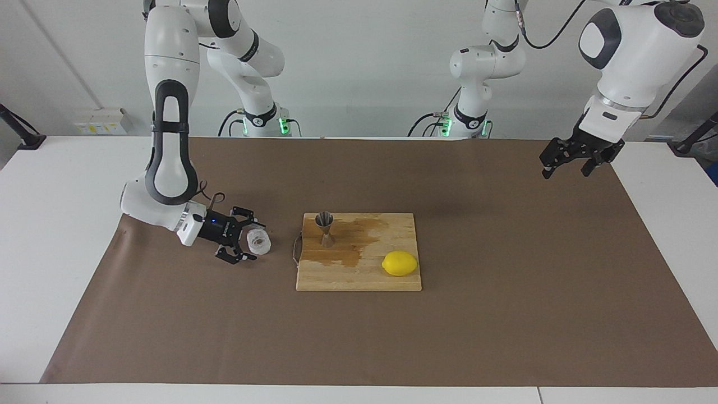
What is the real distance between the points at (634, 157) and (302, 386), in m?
1.312
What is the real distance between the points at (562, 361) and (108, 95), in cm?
226.4
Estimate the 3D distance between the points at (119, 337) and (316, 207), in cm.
59.3
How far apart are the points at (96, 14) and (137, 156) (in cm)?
81.2
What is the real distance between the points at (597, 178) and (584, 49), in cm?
69.3
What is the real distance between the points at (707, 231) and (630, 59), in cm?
87.4
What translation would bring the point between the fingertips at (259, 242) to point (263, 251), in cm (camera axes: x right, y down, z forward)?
1.1, 2.5, 0.0
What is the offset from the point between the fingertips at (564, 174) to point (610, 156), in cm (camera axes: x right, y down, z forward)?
6.3, -3.3, -5.2
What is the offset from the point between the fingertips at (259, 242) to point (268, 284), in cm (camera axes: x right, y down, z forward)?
3.6, 10.6, -4.1
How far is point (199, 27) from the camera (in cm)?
79.9
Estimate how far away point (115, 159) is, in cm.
117.3
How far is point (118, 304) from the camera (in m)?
0.878
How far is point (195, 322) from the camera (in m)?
0.857
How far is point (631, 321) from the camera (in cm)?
87.6
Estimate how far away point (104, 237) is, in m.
0.994
